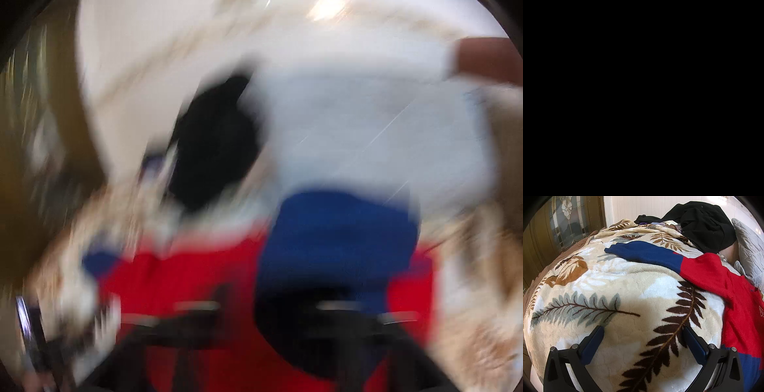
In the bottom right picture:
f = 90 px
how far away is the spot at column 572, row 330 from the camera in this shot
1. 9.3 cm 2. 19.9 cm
1. 9.3 cm
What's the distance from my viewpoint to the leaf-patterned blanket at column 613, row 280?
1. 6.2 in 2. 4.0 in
1. 6.2 in
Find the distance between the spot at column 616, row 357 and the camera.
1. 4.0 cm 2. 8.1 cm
2. 8.1 cm
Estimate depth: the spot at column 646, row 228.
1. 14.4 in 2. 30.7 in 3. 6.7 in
1. 14.4 in
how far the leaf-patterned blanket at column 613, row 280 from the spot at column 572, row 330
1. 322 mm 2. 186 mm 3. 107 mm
3. 107 mm
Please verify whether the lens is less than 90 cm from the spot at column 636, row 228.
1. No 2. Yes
2. Yes
